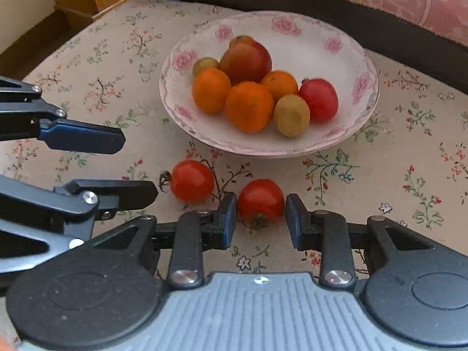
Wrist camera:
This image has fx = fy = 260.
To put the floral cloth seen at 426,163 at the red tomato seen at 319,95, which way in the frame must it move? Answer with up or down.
up

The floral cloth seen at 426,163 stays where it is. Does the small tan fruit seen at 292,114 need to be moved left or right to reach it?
right

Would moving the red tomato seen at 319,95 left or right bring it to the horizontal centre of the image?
left

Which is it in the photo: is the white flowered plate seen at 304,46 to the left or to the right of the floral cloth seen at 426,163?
left

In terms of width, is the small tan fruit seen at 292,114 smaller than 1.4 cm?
no

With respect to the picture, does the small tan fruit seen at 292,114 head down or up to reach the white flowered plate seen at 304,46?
up

